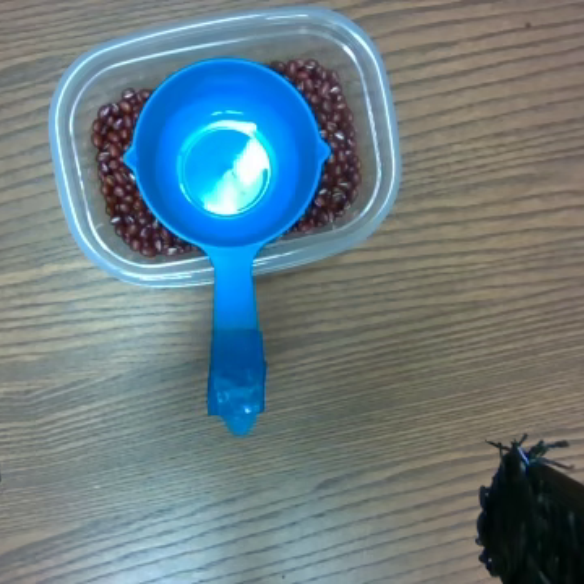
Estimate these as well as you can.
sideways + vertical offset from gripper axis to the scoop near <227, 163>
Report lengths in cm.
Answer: Left by 0.7 cm, up by 1.7 cm.
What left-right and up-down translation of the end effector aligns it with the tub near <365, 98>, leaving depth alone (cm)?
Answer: Right by 5.9 cm, up by 5.0 cm.
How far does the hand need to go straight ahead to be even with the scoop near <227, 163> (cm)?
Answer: 20.6 cm.
